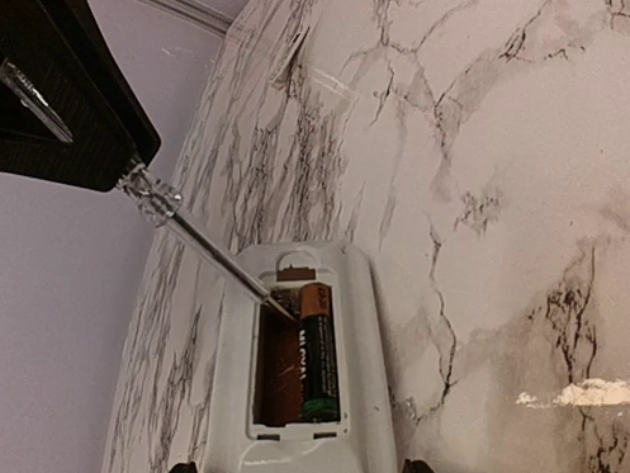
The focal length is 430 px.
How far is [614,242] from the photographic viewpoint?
0.265 feet

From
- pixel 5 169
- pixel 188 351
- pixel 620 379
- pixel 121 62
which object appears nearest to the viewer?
pixel 620 379

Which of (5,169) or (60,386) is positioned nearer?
(5,169)

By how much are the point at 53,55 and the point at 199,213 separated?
32.4 centimetres

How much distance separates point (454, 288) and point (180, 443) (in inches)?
8.98

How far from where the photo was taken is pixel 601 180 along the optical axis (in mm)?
88

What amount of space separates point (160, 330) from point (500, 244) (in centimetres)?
36.4

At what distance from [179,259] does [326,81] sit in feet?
0.82

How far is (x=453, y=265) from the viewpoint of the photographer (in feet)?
0.40

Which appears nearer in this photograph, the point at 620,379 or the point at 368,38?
the point at 620,379

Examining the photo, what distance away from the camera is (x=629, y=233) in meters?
0.08

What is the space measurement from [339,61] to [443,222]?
15.4 centimetres

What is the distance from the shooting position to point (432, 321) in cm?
12.1

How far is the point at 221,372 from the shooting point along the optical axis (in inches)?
4.39

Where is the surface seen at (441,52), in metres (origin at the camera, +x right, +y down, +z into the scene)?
(0.052, -0.075, 0.159)

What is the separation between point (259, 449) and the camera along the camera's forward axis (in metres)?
0.09

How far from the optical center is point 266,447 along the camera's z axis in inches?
3.59

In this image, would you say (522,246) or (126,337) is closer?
(522,246)

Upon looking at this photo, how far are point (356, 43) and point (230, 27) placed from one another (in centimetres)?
65.6

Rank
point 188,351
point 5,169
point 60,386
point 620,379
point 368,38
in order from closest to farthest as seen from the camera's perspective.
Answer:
point 620,379 → point 5,169 → point 368,38 → point 188,351 → point 60,386

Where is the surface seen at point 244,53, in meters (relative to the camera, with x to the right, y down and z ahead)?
(-0.087, -0.232, 0.505)

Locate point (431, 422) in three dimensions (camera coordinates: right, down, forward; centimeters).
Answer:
(3.2, 5.0, 10.7)

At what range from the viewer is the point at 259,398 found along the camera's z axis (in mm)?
106
